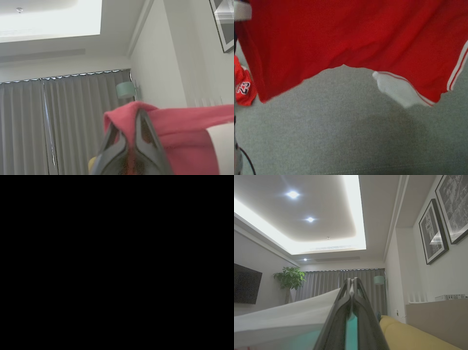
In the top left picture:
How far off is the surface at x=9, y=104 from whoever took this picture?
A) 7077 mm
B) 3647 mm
B) 3647 mm
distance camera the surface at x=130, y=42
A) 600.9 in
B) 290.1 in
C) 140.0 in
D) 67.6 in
C) 140.0 in
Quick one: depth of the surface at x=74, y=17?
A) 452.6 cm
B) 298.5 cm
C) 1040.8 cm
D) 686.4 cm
B) 298.5 cm
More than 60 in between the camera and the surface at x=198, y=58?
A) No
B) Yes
B) Yes
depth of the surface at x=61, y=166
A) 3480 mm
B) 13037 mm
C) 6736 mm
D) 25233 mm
A) 3480 mm
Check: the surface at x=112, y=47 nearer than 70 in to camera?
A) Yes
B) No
B) No
